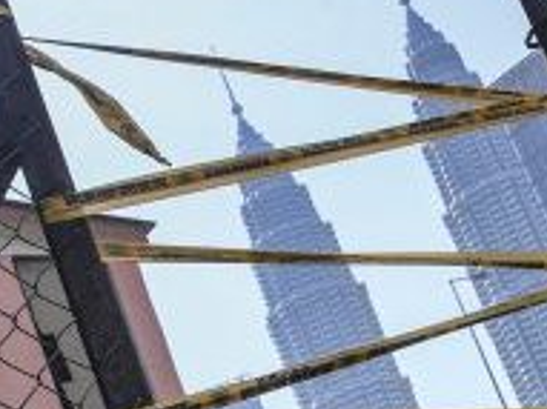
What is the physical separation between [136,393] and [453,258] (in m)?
0.98

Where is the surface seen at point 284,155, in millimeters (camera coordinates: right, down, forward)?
(24, -98, 2743)

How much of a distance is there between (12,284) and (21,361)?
1.18 metres

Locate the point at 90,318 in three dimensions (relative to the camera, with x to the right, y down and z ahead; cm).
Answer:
(-30, 19, 231)

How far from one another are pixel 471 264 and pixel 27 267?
14139 millimetres

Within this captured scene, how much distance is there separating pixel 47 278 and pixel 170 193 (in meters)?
14.6

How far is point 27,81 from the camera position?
245 cm

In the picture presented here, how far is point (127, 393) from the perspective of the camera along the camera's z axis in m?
2.28

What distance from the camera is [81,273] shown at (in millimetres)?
2344

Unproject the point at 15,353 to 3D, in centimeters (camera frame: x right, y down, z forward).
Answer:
(-306, 179, 1701)

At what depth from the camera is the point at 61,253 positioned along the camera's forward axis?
2331 millimetres

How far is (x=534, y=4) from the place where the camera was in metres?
3.54

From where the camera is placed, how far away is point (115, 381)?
2.29m

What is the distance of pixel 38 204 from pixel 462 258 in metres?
1.07

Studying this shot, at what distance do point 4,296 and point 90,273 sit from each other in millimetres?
15950

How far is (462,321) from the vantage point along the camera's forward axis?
284cm

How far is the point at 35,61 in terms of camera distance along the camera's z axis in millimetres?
2496

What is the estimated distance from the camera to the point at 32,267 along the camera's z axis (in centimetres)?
1664
